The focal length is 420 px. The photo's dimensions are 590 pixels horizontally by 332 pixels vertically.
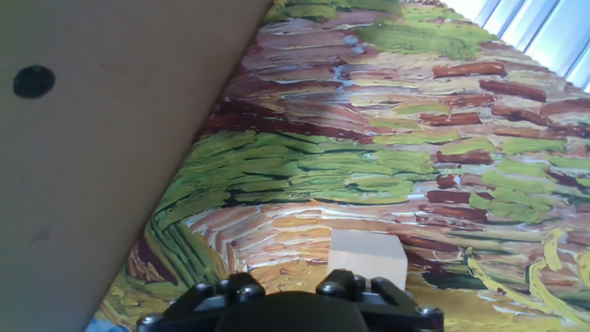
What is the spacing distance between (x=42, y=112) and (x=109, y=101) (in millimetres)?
43

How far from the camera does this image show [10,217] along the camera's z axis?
0.28 meters

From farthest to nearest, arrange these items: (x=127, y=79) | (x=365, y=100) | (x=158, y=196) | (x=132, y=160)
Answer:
(x=158, y=196) → (x=365, y=100) → (x=132, y=160) → (x=127, y=79)

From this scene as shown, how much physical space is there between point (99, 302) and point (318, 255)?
0.21 metres

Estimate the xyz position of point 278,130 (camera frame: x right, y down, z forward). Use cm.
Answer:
(-1.6, -2.8, 36.4)

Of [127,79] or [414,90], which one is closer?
[127,79]

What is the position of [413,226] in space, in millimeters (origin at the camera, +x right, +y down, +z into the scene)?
(101, 56, 363)

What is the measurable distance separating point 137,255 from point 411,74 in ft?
0.96

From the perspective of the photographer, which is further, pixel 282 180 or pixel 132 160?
pixel 282 180

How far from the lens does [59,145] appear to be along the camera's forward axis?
277 millimetres

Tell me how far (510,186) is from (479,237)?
50 mm

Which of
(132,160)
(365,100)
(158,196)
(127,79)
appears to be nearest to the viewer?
(127,79)

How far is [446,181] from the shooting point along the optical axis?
356 mm

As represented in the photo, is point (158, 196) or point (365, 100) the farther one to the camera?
point (158, 196)

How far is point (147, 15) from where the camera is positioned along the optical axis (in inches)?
10.82

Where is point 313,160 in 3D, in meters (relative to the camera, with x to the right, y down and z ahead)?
(0.014, -0.001, 0.365)

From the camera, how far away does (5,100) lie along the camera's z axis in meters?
0.24

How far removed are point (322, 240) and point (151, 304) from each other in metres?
0.17

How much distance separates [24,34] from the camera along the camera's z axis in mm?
225

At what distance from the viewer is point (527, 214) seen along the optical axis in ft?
1.16

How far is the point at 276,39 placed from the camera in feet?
1.15

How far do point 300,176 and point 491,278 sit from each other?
0.19m

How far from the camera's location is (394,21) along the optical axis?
344mm
